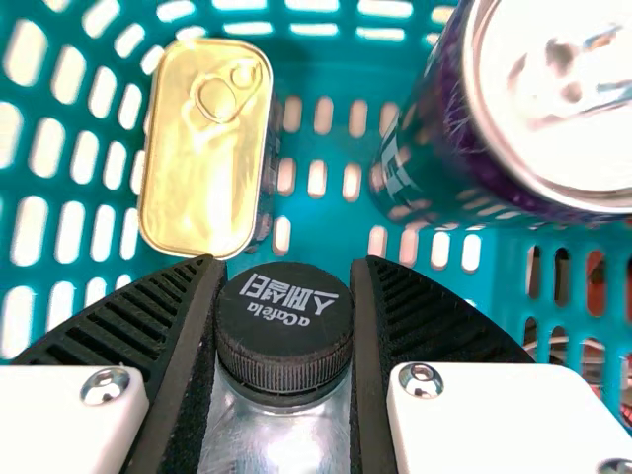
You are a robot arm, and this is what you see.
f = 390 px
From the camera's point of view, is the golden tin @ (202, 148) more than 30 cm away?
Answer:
No
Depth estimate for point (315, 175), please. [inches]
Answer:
8.8 in
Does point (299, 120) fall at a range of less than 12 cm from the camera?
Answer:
No
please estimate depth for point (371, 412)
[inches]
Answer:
2.7 in
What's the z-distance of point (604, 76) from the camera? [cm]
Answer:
7.0 cm
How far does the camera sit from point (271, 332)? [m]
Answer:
0.098 m
